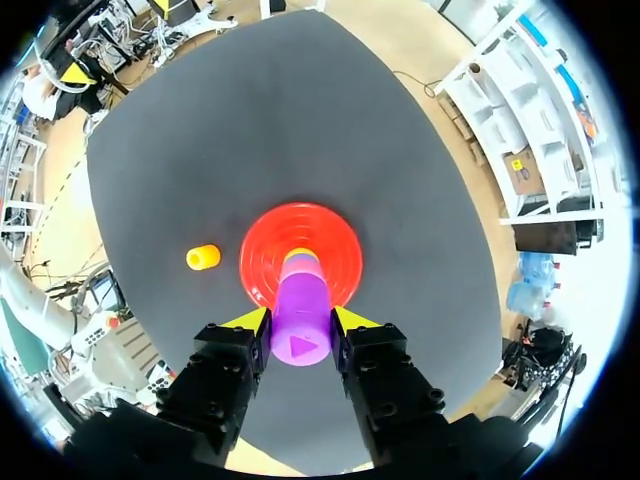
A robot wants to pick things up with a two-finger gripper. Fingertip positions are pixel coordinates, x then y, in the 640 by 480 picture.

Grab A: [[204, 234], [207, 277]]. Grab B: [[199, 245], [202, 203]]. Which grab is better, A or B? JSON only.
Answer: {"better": "A", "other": "finger_hits_object"}

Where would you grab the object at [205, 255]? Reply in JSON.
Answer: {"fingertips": [[202, 239], [210, 274]]}

